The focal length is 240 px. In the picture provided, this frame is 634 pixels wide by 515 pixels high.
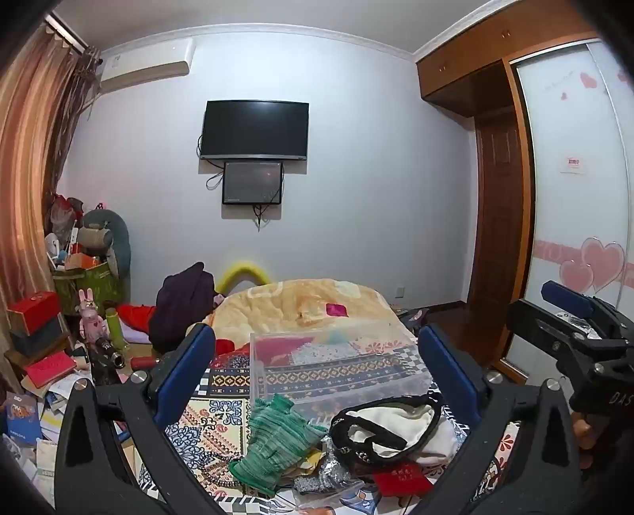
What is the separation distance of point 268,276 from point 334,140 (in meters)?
1.113

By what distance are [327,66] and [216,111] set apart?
0.962m

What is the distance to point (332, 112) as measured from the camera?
161.7 centimetres

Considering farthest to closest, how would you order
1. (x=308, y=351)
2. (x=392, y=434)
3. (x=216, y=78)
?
(x=216, y=78), (x=308, y=351), (x=392, y=434)

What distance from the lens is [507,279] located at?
5.493 ft

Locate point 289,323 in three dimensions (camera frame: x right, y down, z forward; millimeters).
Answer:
(-101, 241, 851)

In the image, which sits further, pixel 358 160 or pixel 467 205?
pixel 467 205

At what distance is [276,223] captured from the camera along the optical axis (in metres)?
1.675

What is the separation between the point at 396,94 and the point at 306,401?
2.262 m

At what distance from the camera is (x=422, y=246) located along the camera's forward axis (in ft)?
6.624

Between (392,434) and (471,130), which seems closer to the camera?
(392,434)

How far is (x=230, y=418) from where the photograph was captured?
0.273 meters

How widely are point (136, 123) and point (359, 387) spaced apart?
6.836 feet

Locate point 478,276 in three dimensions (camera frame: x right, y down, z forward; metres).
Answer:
(1.622, 0.204, 2.068)

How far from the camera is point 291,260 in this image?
1.747 metres

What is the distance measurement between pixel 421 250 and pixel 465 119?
1.542m

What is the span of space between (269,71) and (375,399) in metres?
2.017

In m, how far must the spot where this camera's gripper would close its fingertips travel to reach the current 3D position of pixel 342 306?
0.843

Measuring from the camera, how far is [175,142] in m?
1.376

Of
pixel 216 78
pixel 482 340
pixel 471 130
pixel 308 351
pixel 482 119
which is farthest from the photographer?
pixel 471 130

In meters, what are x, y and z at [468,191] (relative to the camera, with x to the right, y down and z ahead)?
(1.529, -0.651, 2.074)

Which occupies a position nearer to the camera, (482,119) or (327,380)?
(327,380)

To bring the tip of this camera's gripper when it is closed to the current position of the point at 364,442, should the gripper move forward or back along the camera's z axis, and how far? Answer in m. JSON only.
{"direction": "forward", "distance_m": 0.053}

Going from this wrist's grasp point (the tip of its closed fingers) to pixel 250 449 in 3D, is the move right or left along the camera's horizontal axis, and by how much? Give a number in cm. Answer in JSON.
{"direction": "left", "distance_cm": 6.8}

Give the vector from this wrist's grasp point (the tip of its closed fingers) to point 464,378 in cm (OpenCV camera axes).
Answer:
(5.1, 0.7, -6.6)

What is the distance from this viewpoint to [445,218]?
2.039 m

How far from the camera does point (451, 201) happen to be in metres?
2.028
